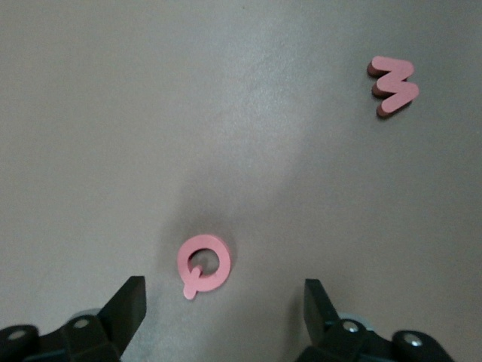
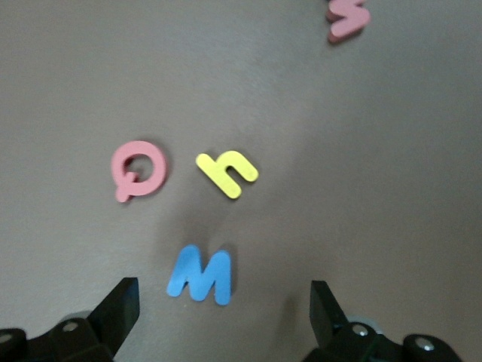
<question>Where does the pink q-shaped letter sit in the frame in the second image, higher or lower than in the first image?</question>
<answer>higher</answer>
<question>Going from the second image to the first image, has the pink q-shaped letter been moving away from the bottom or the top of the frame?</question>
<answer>the top</answer>
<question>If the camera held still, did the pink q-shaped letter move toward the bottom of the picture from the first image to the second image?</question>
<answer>no</answer>
